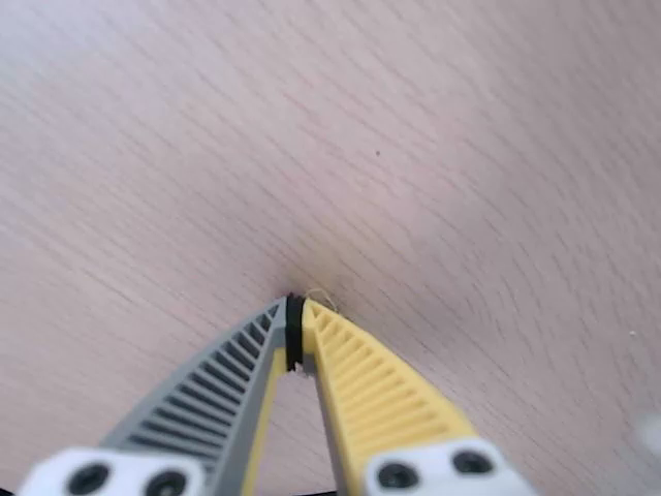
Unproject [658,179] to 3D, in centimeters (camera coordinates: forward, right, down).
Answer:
(10.4, 7.5, -1.4)

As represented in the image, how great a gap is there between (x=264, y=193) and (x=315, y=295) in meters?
0.031

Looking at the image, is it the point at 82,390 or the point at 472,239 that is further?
the point at 82,390

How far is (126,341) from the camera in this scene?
0.126m

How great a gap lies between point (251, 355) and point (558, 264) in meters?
0.077

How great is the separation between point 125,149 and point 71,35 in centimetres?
2.2

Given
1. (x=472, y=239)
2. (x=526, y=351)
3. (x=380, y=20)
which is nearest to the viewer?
(x=380, y=20)

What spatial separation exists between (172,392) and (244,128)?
52 mm

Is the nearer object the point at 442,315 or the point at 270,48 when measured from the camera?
the point at 270,48

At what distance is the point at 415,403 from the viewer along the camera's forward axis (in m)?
0.087

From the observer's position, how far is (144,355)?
12.9 centimetres

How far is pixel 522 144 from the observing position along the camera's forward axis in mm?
98

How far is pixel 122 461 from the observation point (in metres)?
0.070

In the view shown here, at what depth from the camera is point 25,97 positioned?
90 millimetres

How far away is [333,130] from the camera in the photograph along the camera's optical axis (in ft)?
0.313

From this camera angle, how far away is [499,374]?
0.452 ft

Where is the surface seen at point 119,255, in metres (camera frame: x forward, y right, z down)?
(0.111, -0.047, 0.003)

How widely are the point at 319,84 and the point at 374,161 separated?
2.0 centimetres

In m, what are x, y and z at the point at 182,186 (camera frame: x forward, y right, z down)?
(0.101, -0.029, -0.012)

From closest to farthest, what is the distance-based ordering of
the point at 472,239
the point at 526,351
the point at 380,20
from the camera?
the point at 380,20, the point at 472,239, the point at 526,351

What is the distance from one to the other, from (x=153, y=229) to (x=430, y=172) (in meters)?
0.063

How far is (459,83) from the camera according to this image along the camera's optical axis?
0.091m

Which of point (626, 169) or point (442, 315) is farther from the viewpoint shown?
point (442, 315)
